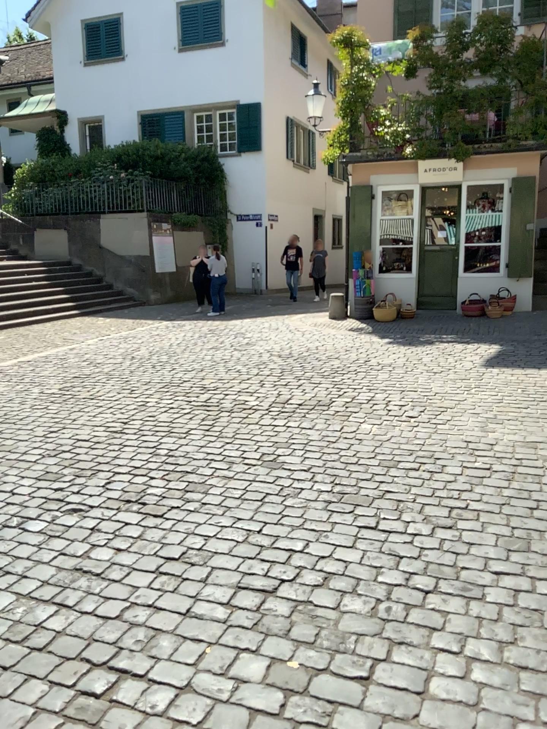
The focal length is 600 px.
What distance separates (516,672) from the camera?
2.16 meters

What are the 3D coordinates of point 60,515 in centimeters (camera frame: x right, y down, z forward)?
(-127, 91, 358)

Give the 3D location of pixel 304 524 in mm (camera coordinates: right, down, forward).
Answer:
(165, 885, 3311)

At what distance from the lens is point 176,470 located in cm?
425

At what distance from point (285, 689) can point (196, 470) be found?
7.27ft

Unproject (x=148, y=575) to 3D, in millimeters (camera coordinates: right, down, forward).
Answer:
(-603, 1015, 2885)

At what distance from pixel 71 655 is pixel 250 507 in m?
1.43

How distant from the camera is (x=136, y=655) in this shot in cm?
233

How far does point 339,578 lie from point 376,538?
42 centimetres

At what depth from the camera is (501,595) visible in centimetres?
260

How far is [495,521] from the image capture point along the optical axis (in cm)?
326

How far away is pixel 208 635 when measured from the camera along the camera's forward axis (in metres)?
2.43

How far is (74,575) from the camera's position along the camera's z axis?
9.55 ft

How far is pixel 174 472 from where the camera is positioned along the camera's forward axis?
4207mm

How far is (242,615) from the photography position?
100 inches

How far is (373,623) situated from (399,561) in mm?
495
